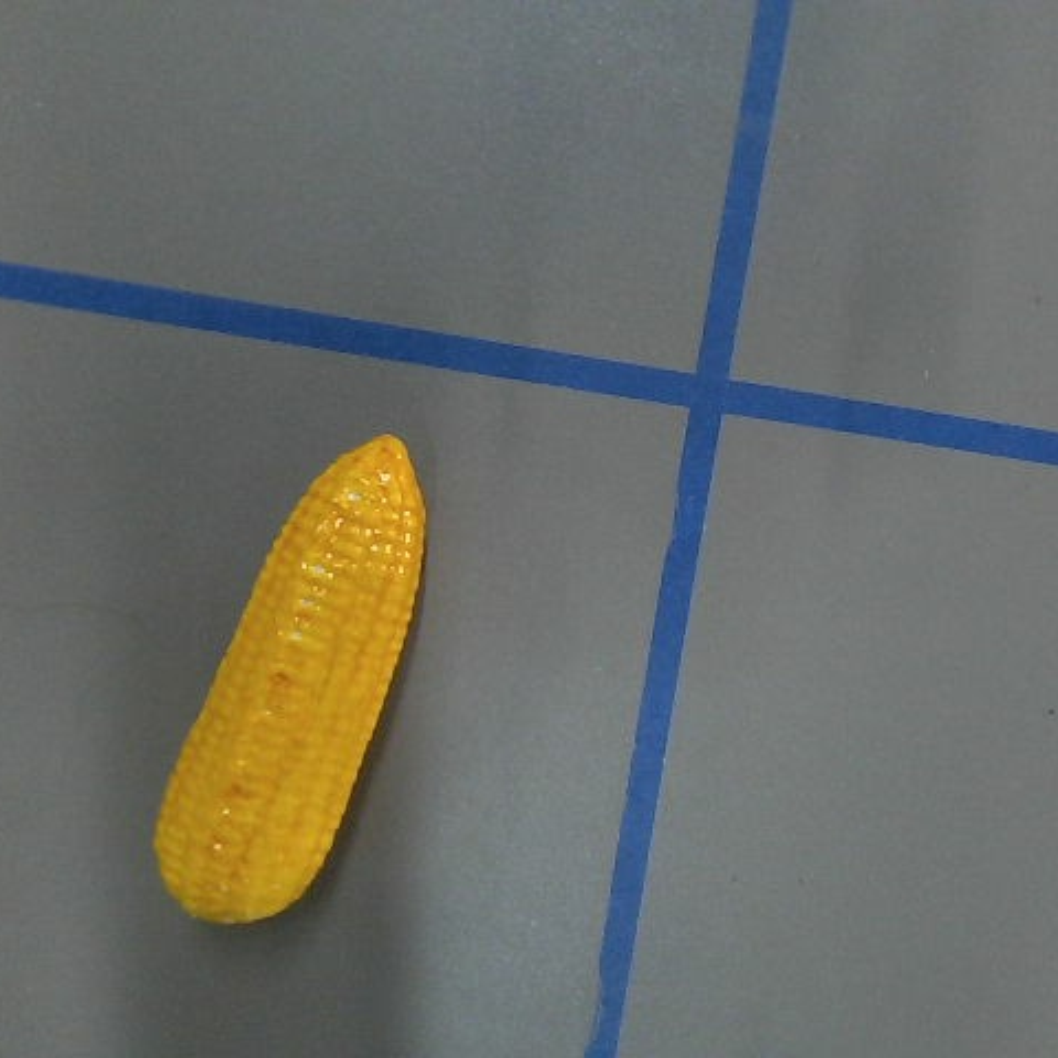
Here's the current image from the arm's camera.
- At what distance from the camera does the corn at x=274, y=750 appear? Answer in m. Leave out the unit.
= 0.260
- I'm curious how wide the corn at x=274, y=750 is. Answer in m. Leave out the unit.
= 0.042
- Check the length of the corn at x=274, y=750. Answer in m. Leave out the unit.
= 0.134
